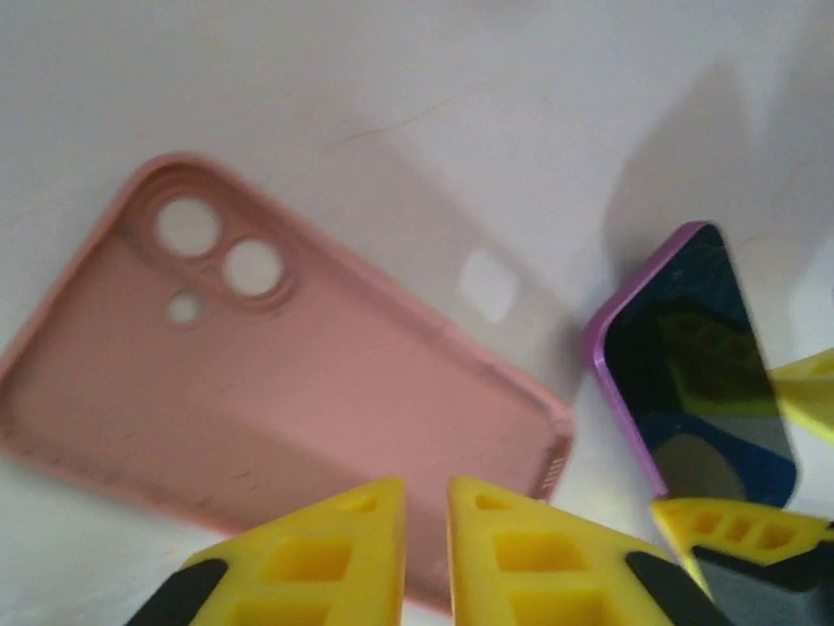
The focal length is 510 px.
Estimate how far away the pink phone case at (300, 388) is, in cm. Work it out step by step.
Actual size ≈ 7.7 cm
Opposite edges: (210, 526), (378, 270)
Size in the image = √((378 - 210)² + (526 - 270)²) = 306 px
Distance from the camera = focal length · actual size / size in the image = 510 · 7.7 / 306 = 12.8 cm
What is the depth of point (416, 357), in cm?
14.9
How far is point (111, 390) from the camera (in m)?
0.112
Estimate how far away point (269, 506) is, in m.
0.130
